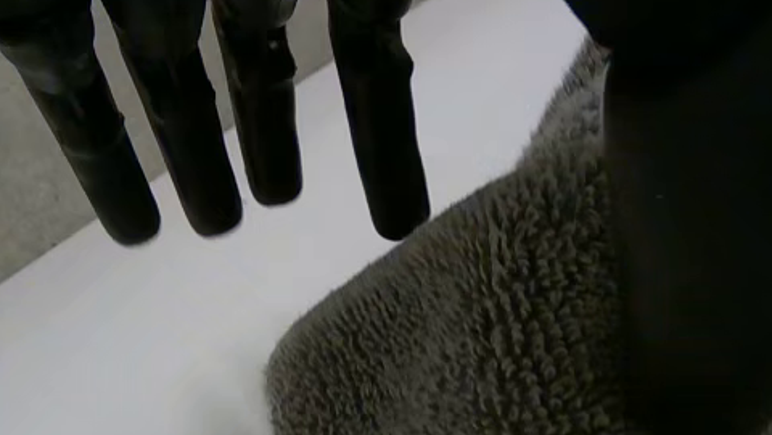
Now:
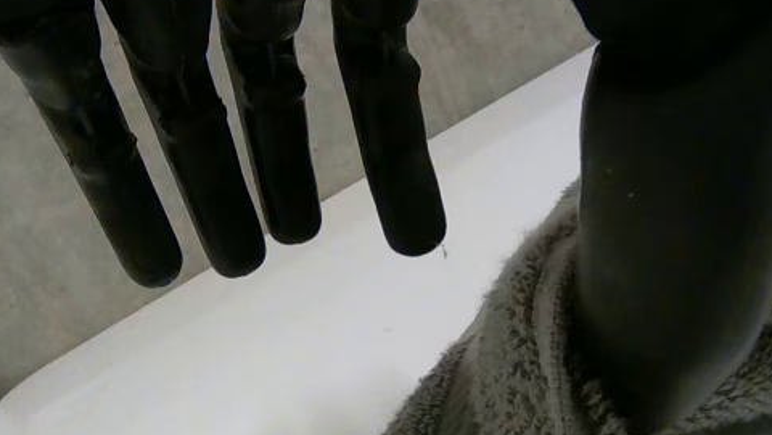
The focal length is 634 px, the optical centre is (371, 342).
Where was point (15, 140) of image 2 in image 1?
out of view
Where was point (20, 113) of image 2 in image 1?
out of view
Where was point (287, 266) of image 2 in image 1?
[45, 320]
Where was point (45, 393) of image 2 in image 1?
out of view
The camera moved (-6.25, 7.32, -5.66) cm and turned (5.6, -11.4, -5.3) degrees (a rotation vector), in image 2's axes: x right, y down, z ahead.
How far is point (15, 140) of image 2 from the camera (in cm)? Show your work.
In image 1: out of view, so can't triangulate
Depth by eye ≈ 57.4 cm
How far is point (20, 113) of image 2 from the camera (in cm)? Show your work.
In image 1: out of view, so can't triangulate
Depth by eye ≈ 56.9 cm
